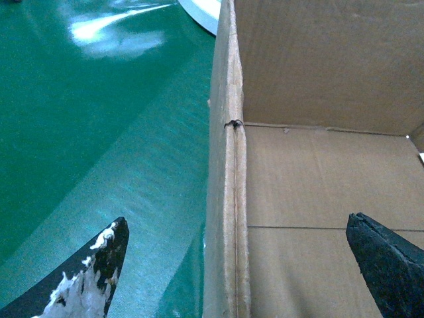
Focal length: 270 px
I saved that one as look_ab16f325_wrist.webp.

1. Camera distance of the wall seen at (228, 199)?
Close to 110mm.
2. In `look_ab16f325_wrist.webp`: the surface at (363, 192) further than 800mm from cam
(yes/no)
No.
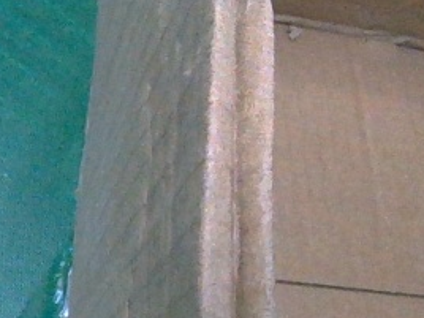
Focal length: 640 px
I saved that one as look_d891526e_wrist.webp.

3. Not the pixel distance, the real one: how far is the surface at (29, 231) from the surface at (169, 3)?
Around 177mm.
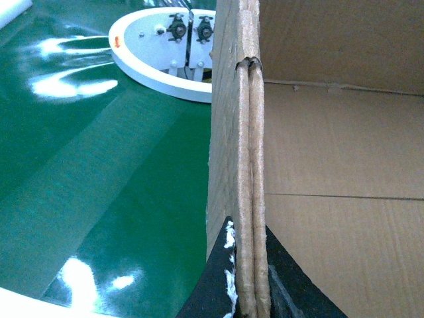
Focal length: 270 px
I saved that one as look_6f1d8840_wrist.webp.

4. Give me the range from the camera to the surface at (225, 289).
Approximately 63mm.
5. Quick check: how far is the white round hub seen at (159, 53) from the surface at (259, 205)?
~832mm
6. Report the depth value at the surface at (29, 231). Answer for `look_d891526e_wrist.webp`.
269mm.
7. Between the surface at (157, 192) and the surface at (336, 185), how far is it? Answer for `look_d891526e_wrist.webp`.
Somewhere around 223mm.
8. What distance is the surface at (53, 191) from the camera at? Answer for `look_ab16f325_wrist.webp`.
Estimated at 305mm.
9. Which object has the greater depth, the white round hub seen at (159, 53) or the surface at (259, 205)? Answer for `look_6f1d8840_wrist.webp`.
The white round hub seen at (159, 53) is the farther one.
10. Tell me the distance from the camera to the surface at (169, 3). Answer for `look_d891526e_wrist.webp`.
It's about 118mm away.
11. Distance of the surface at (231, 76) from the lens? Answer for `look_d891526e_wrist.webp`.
88mm.
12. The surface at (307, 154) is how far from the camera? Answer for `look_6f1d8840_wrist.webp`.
Depth: 299mm.
